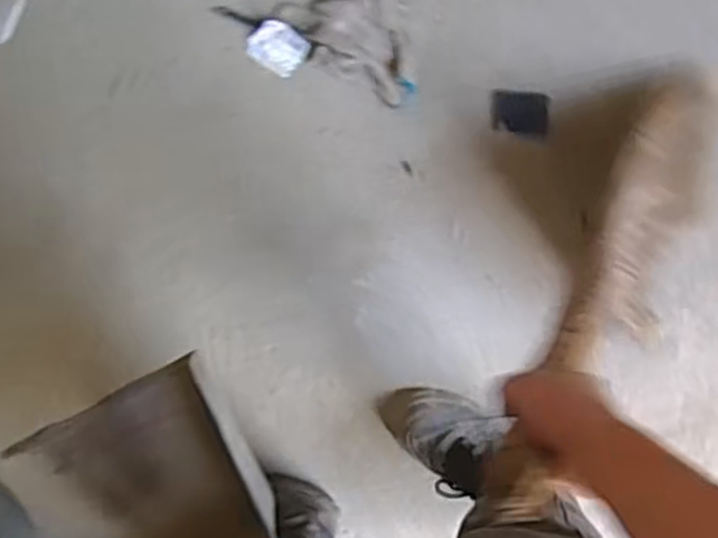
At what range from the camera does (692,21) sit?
3.550 feet

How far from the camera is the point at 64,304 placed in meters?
1.112

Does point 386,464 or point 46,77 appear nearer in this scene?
point 46,77

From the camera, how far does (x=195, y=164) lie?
110.7 centimetres

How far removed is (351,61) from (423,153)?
0.149 m

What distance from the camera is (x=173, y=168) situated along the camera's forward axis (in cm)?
110.7

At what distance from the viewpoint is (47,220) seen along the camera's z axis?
43.14 inches

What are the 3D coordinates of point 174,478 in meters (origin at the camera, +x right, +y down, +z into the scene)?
(-0.207, 0.237, 0.953)

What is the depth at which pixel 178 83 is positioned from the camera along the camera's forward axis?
3.544 ft

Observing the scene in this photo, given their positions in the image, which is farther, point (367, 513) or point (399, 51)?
point (367, 513)

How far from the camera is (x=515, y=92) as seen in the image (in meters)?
1.087

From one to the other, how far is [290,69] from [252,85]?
0.178 ft

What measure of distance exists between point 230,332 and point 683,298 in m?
0.625

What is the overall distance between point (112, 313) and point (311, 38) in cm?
44.4

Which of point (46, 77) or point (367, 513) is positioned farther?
point (367, 513)

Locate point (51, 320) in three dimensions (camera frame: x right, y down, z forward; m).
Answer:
(-0.403, 0.067, 1.113)

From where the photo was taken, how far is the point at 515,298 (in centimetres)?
113.6

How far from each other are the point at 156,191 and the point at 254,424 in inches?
13.23

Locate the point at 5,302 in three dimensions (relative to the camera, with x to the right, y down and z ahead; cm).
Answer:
(-45.7, 4.3, 110.3)

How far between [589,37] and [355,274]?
0.435 metres

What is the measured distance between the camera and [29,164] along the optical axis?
42.49 inches
